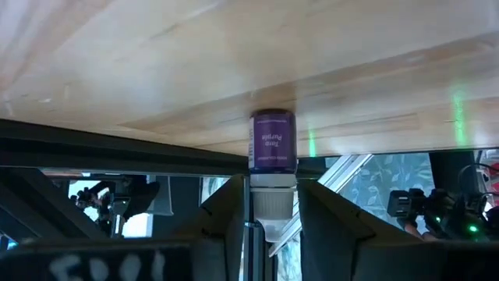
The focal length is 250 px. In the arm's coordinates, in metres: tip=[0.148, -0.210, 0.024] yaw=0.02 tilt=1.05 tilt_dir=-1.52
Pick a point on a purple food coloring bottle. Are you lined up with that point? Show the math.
Purple food coloring bottle: pixel (272, 140)
Spot straight below the gripper: (270, 125)
Offset right in the picture ≈ -0.001 m
Offset up in the picture ≈ 0.020 m (as if seen from straight overhead; perspective puts the point's pixel below the landing spot)
Picture right, in the arm's axes = (cos(yaw), sin(yaw)) = (cos(0.02), sin(0.02)) = (1.000, 0.020)
Picture up, in the arm's axes = (-sin(yaw), cos(yaw)) = (-0.020, 1.000)
Move = offset right * picture right + offset up * picture up = -0.001 * (1.000, 0.020) + 0.020 * (-0.020, 1.000) = (-0.001, 0.020) m
Target = tip + move = (0.148, -0.210) + (-0.001, 0.020) = (0.147, -0.190) m
Length of the move = sqrt((-0.001)^2 + 0.020^2) = 0.02002 m
Lined up (within 0.02 m)? 0.02002 >= 0.02, so no
